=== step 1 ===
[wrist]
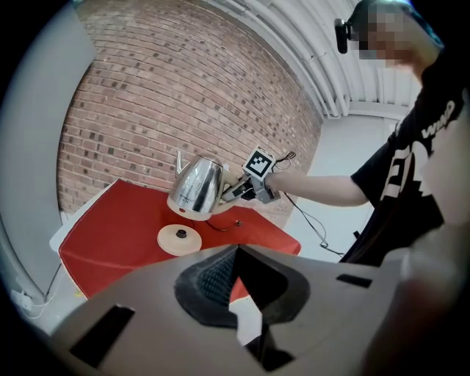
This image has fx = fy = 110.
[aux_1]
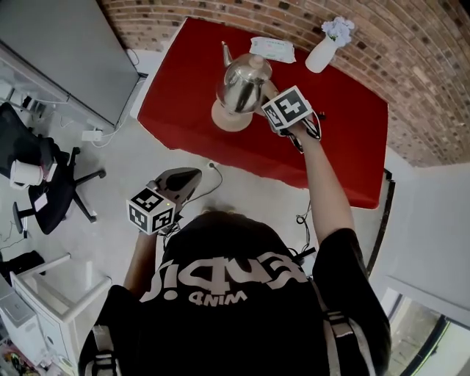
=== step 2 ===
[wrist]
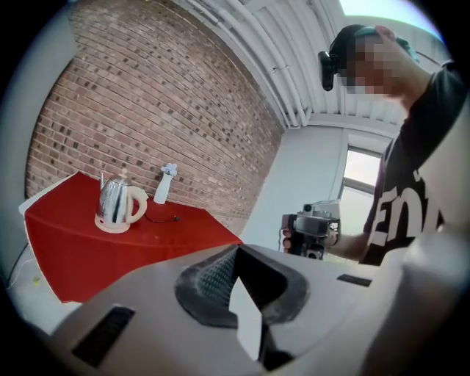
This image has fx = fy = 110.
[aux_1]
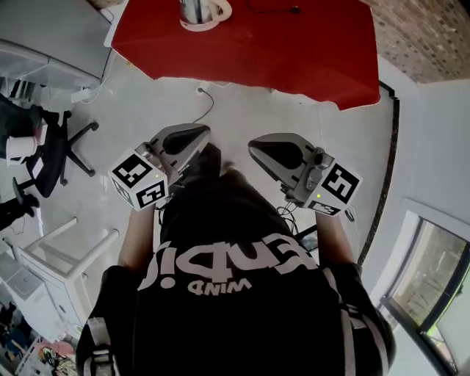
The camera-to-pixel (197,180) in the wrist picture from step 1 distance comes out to 297 mm.
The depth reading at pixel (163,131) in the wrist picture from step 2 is 753 mm.
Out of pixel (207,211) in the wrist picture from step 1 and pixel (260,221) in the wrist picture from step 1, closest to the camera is pixel (207,211) in the wrist picture from step 1.
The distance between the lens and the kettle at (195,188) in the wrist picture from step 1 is 293 mm.
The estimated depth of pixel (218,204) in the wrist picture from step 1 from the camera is 355 mm.
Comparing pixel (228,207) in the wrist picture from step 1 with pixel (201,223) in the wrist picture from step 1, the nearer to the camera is pixel (228,207) in the wrist picture from step 1.
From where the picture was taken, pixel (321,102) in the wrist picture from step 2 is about 1313 mm away.
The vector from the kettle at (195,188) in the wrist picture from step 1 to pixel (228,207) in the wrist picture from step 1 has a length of 131 mm.
